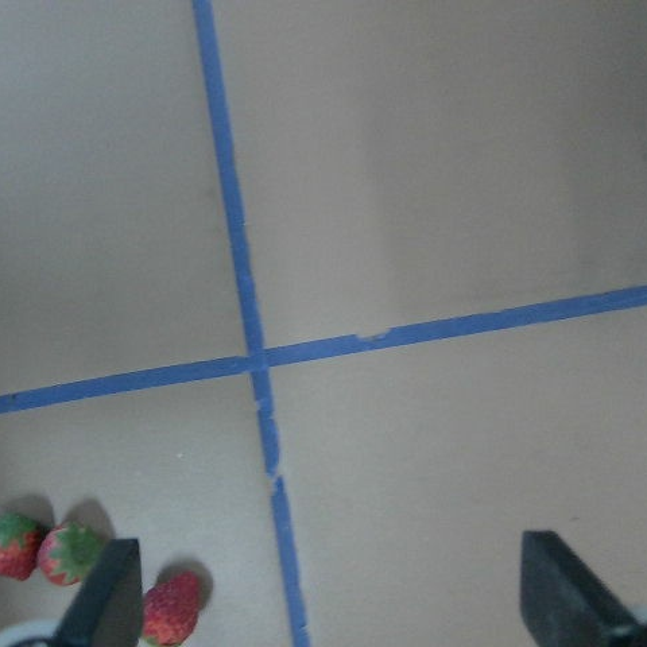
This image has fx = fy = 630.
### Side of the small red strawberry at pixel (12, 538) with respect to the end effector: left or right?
left

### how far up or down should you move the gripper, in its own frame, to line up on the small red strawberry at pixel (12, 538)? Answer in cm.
7.1 centimeters down

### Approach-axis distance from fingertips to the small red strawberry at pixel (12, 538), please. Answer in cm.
15.8 centimeters

